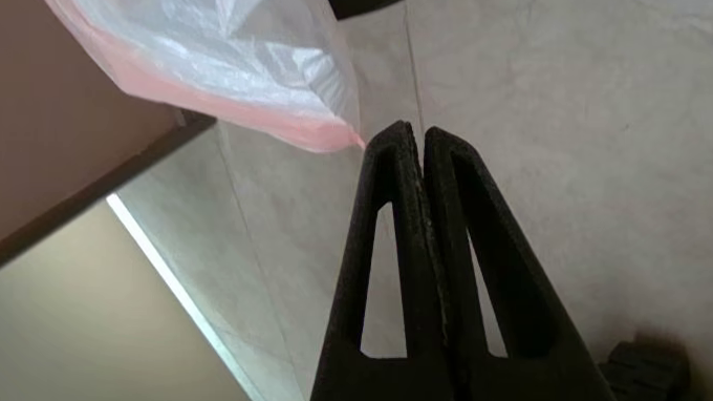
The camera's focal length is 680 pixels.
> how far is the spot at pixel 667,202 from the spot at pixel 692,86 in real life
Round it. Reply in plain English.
Around 10 cm, point to point.
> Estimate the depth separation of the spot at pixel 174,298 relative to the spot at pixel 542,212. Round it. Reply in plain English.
Depth difference is 65 cm.
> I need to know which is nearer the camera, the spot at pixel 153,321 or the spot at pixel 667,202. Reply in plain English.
Closer: the spot at pixel 667,202
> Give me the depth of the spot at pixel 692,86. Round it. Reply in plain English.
44 cm or so.
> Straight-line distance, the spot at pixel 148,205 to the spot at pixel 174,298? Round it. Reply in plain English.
They're about 24 cm apart.
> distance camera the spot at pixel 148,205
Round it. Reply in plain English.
The camera is 107 cm from the spot at pixel 148,205.
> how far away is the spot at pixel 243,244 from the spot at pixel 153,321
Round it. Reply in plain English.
Estimated: 37 cm.
